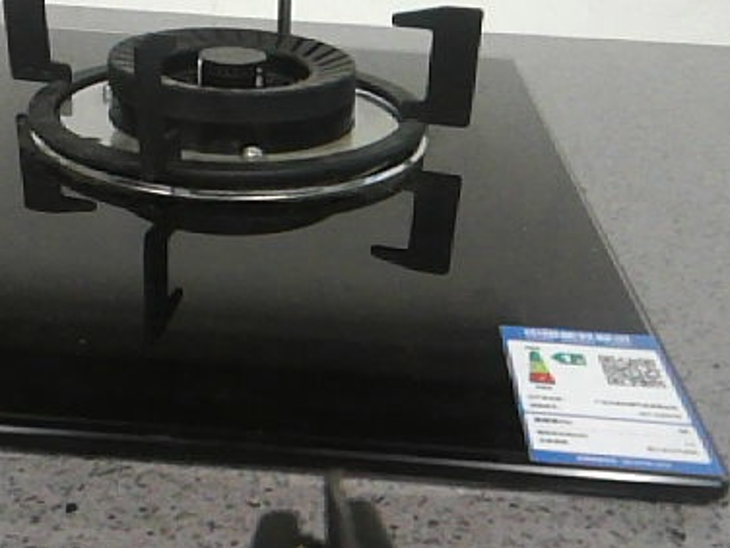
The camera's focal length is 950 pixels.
Operator: Depth to the spot at 90,352, please. In centimetres, please. Format: JSON
Robot: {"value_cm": 26.1}
Operator: Does the spot at 307,432 appear closer to the camera than the spot at 76,127 in this picture? Format: JSON
Robot: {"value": true}
Operator: farther from camera: the spot at 294,8 than the spot at 633,424? Format: JSON
Robot: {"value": true}
Operator: Depth estimate for the spot at 430,90, please. In centimetres, please. Format: JSON
Robot: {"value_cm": 42.4}
Operator: Given 92 centimeters, is the spot at 70,171 nearer the camera than that? Format: JSON
Robot: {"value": true}
